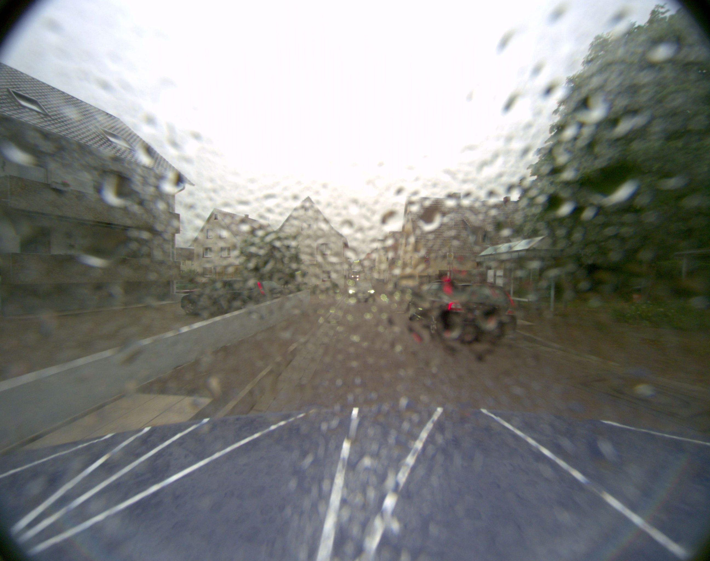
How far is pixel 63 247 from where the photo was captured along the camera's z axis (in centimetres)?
1127

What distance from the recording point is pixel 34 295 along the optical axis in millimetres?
10616

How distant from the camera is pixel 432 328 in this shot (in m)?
6.81

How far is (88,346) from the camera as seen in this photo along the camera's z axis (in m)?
6.32

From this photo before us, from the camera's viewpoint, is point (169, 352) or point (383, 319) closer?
point (169, 352)

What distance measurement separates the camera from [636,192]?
5.81 m

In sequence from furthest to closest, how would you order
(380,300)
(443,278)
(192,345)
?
1. (443,278)
2. (380,300)
3. (192,345)

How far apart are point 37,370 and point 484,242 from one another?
91.5 feet

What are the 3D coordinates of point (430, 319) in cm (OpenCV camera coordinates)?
(201, 98, 677)

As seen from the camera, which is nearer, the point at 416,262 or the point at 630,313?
the point at 630,313

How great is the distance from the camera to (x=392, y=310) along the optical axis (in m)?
12.4

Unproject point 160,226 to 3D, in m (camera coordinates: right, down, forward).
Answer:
(-10.68, -3.05, 13.56)

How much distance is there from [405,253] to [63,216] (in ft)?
84.5

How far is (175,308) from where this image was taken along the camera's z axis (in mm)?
13020

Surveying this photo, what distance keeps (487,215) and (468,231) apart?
3619 millimetres

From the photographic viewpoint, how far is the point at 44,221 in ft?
32.2

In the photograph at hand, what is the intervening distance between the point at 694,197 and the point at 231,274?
3371 centimetres

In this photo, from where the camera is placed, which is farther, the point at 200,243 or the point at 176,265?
the point at 200,243

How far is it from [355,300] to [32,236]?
15.1m

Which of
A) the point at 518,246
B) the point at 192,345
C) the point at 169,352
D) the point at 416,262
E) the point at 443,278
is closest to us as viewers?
the point at 169,352

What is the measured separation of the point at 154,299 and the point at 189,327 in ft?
30.2

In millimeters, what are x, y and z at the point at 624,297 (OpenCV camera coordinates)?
(15538, 803, 14418)

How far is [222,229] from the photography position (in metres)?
34.2
